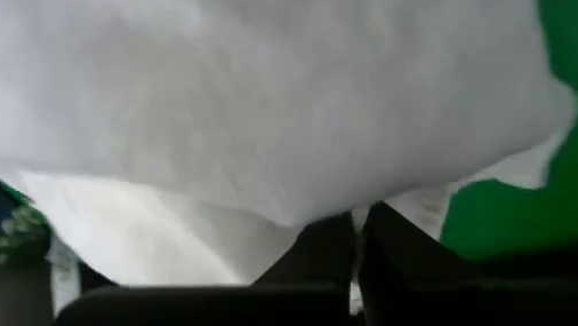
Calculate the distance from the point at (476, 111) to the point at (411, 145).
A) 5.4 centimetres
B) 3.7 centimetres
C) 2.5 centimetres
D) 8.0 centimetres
C)
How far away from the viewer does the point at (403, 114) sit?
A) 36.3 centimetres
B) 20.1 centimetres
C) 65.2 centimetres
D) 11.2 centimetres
D)
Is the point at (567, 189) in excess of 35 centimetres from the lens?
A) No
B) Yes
A)
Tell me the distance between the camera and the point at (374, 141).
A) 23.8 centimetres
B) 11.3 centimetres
B)
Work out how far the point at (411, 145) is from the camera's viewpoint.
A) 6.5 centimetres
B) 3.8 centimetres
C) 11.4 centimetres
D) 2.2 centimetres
C)
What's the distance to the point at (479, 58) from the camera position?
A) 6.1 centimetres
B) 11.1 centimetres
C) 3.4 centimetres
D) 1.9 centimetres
B)
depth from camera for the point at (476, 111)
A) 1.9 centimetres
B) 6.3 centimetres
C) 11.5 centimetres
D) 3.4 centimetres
C)
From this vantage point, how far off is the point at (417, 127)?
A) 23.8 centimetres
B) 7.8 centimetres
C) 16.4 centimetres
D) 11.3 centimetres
D)
